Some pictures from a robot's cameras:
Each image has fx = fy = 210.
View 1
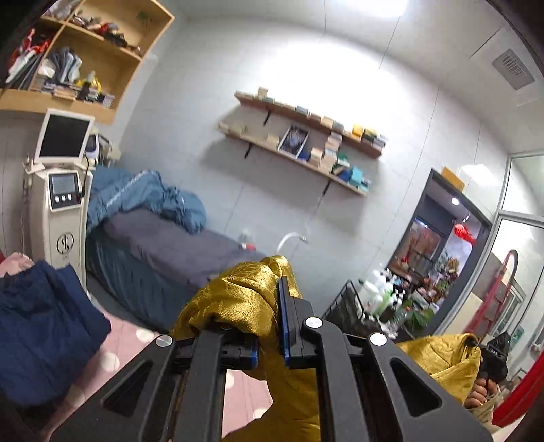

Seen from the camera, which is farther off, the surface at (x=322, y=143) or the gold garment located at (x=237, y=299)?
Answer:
the surface at (x=322, y=143)
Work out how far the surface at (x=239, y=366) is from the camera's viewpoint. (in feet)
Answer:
0.2 ft
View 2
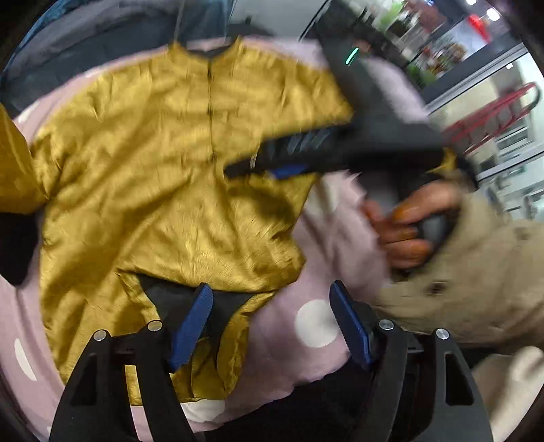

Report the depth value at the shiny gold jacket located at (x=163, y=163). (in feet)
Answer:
0.7 ft
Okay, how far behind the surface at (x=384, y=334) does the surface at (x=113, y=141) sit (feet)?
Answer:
0.4 ft
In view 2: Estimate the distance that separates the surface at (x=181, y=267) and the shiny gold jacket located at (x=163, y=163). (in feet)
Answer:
0.4 ft
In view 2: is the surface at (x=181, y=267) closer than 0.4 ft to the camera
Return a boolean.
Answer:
false
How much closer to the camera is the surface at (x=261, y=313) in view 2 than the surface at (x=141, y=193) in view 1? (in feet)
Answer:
3.7 ft
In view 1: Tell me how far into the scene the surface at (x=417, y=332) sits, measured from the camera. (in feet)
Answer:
5.0 ft
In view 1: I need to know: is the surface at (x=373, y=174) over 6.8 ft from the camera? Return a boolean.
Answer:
false
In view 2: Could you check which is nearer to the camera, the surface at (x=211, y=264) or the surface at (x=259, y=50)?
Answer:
the surface at (x=211, y=264)
